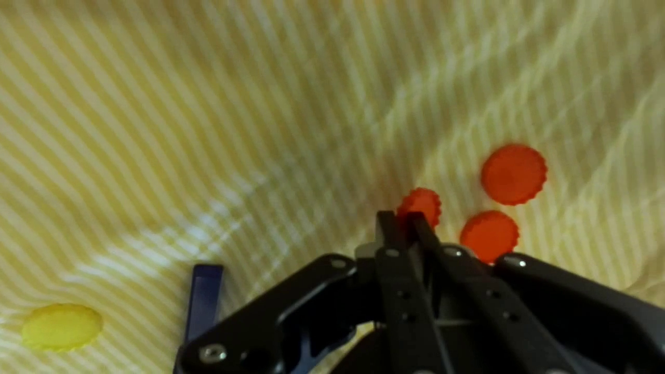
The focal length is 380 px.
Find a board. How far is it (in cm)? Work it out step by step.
Location: (204, 296)
Opposite edges: (189, 303), (218, 307)
Span in the image = sqrt((218 - 189)^2 + (307 - 303)^2) = 29 px
Actual span ≈ 1.5 cm
Distance = focal length * actual span / span in the image = 380 * 1.5 / 29 = 19.7 cm
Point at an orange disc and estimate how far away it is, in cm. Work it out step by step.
Location: (423, 201)
Opposite edges: (402, 201), (441, 212)
Span in the image = sqrt((441 - 402)^2 + (212 - 201)^2) = 41 px
Actual span ≈ 1.8 cm
Distance = focal length * actual span / span in the image = 380 * 1.8 / 41 = 16.7 cm
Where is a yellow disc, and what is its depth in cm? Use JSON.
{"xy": [62, 328], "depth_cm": 18.6}
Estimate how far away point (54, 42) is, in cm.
13.5
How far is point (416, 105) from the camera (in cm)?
17.2
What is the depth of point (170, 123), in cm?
15.4
